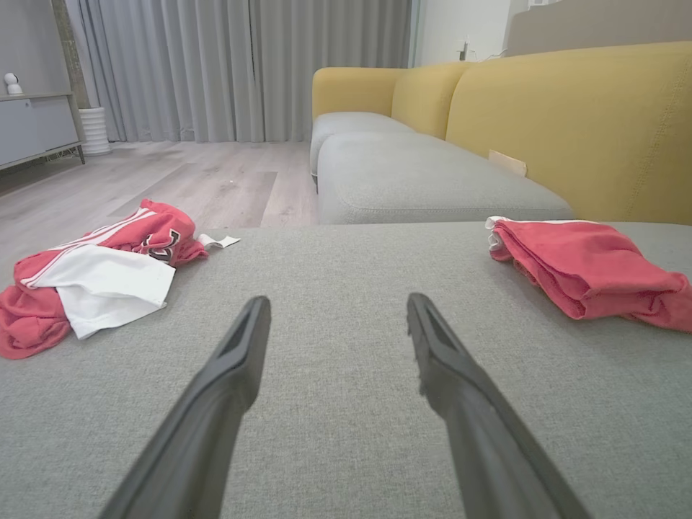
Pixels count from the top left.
- Which is farther away in this picture, the surface at (650, 282) or the surface at (299, 462)?
- the surface at (650, 282)
- How far off is the surface at (247, 290) from whoever took this picture? A rough figure will do.
- 35 cm
- Work out how far the surface at (255, 46) is from the surface at (247, 290). A rough figure will do.
- 380 cm
- depth of the surface at (401, 489)
A rough figure will do.
- 20 cm
- What's the range from the camera to the surface at (365, 455)? A rough figure will do.
- 21 cm
- Where along the depth axis is the surface at (255, 46), counting from the camera? A rough figure will do.
- 342 cm
- the depth at the surface at (189, 356)? A rough figure will do.
- 27 cm
